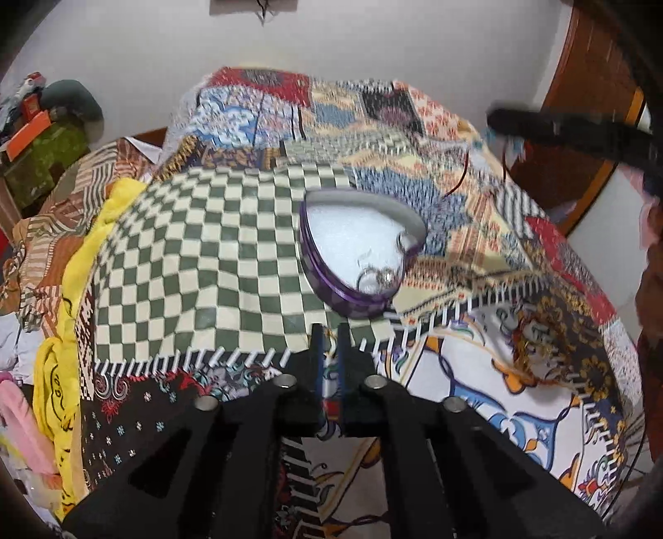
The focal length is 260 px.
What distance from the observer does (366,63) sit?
40.53 inches

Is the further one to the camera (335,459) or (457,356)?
(457,356)

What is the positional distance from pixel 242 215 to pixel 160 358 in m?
0.128

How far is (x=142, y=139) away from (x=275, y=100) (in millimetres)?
515

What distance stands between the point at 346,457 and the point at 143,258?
7.68 inches

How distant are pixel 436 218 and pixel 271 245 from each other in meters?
0.163

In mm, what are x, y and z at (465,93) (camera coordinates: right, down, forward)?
(874, -1145, 1215)

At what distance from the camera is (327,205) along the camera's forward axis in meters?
0.205

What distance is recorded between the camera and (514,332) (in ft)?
0.476

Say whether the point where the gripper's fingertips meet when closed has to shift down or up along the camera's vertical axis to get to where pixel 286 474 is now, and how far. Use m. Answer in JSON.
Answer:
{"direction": "down", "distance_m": 0.069}

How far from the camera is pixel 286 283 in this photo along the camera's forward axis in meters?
0.180

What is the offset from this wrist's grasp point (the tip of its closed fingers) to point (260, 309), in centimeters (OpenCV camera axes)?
(-4.7, -0.7, 3.2)

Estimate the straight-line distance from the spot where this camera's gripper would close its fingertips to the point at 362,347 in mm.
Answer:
38

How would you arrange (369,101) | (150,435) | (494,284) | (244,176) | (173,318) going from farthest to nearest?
(369,101) > (244,176) > (494,284) > (173,318) > (150,435)

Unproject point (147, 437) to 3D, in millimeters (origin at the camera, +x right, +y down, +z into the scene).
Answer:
(-109, 100, 94)

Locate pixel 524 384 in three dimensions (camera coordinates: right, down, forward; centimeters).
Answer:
(12.3, 7.5, 11.6)

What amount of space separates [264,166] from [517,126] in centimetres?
24.4

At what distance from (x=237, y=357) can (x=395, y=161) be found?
295 millimetres

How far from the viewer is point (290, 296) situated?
17.5 centimetres

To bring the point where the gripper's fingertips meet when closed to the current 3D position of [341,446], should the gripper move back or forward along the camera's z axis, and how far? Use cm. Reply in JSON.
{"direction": "back", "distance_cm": 1.9}

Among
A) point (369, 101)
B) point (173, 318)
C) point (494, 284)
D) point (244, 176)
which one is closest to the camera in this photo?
point (173, 318)

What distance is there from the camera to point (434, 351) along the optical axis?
142mm

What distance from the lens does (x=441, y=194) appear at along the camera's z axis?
26.7cm

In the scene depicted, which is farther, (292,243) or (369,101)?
(369,101)

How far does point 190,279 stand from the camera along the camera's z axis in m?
0.153

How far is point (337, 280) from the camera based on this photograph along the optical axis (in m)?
0.156

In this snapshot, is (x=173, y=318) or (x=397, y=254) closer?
(x=173, y=318)
